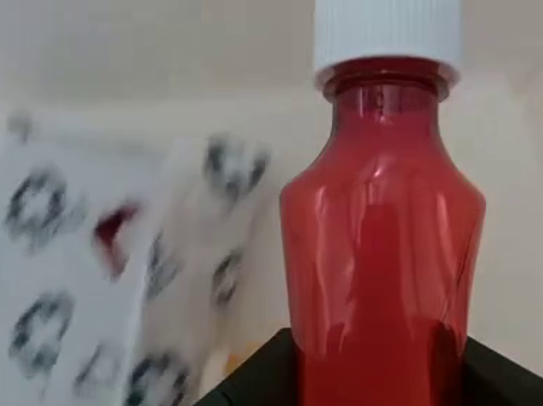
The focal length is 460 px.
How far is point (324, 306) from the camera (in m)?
0.084
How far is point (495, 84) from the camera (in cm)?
21.5
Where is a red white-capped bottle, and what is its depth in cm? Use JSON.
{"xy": [381, 271], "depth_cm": 8.1}
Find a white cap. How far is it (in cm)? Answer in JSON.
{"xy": [388, 33], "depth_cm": 8.1}
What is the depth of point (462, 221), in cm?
8.5
